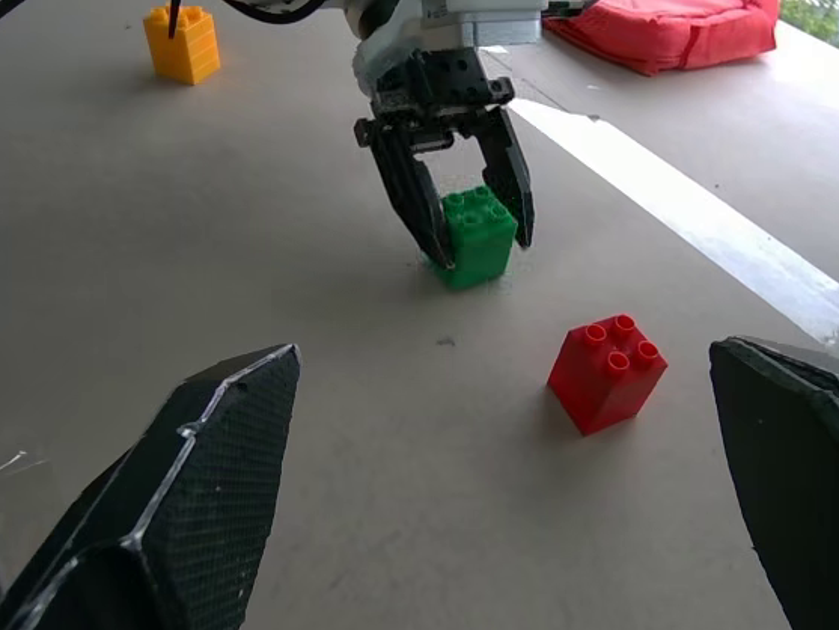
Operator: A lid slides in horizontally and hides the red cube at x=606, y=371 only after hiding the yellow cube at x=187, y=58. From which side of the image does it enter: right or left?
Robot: left
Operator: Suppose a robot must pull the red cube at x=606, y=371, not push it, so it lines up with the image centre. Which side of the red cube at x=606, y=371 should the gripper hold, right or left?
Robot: left
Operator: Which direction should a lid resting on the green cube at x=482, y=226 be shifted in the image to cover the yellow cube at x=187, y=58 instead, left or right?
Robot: left
